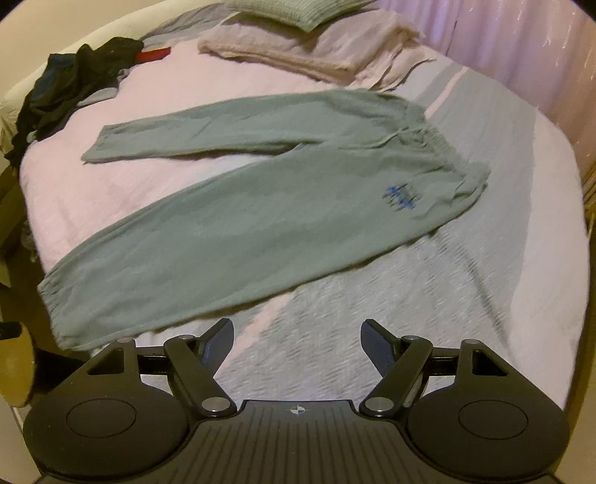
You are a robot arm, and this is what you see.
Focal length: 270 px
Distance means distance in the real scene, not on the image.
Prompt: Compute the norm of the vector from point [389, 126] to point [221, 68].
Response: 56.8 cm

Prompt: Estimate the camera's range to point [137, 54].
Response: 83.3 cm

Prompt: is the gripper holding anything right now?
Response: No, the jaws are open and empty.

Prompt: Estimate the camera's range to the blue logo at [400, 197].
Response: 42.1 cm

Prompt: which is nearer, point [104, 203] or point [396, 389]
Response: point [396, 389]

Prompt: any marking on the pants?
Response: Yes, there's a small blue design near the waist end.

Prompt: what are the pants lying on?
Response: on the bed

